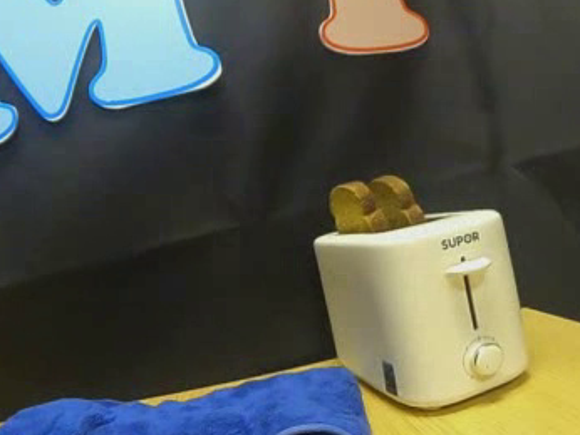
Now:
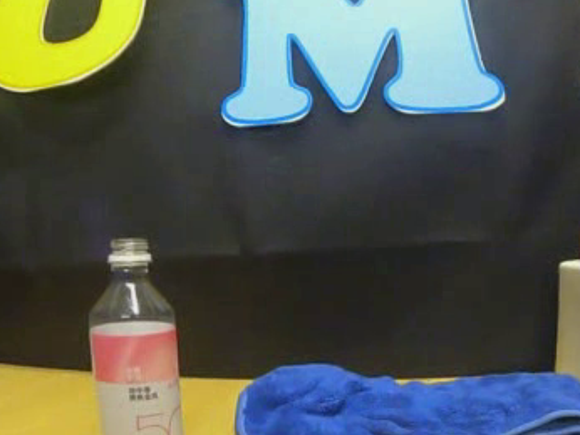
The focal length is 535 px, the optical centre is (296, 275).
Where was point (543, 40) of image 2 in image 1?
[270, 0]
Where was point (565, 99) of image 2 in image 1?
[302, 58]
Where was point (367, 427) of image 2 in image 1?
out of view
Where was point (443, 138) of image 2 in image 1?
[163, 126]
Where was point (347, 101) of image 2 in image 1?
[52, 108]
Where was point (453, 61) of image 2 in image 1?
[161, 41]
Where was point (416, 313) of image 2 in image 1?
[168, 322]
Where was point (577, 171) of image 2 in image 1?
[326, 133]
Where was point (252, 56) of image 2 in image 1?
out of view
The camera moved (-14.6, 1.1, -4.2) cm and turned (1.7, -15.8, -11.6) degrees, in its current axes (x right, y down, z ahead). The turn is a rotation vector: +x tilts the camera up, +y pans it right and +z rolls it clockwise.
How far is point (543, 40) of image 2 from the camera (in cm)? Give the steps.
In image 1: (270, 0)
Lens distortion: too large to triangulate
Estimated depth ≈ 65.2 cm
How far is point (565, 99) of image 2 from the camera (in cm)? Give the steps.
In image 1: (302, 58)
Lens distortion: too large to triangulate
Estimated depth ≈ 65.3 cm
